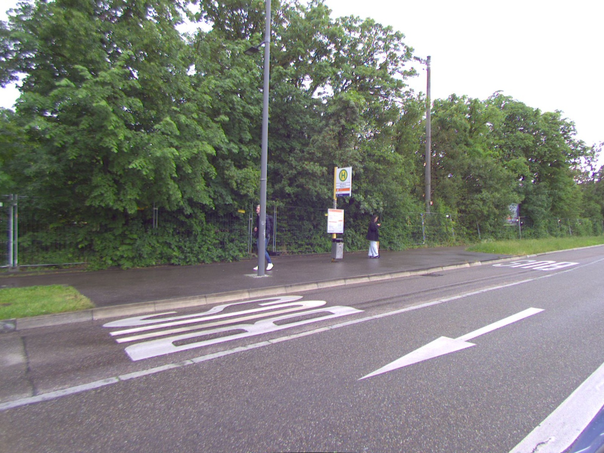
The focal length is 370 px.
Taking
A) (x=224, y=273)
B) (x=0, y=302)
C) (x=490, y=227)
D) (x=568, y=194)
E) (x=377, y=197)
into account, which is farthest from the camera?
(x=568, y=194)

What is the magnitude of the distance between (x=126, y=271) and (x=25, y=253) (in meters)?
2.65

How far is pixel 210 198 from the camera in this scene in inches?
476

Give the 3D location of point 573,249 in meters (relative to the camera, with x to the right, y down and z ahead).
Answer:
(16.65, 1.36, 22.40)

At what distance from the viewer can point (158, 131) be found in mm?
11000

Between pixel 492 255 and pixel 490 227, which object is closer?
pixel 492 255

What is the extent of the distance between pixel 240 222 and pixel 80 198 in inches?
209

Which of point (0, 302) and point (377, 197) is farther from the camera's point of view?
point (377, 197)

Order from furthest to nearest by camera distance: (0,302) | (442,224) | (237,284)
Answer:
(442,224) → (237,284) → (0,302)

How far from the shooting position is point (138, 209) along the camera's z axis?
11.9m

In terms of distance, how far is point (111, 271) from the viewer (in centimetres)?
1053

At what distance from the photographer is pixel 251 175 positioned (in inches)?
524

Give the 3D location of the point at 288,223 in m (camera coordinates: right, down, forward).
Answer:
(-0.60, -0.13, 16.50)

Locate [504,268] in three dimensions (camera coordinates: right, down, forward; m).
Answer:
(7.24, 1.46, 13.19)

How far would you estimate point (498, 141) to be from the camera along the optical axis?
102ft

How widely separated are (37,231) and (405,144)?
18.1 m

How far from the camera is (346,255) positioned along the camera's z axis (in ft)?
52.5

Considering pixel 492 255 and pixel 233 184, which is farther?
pixel 492 255

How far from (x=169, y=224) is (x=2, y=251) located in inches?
172

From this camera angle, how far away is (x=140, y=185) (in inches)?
441

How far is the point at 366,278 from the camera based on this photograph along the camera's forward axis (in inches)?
418

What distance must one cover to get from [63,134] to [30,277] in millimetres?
3449

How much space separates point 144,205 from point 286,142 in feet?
22.4
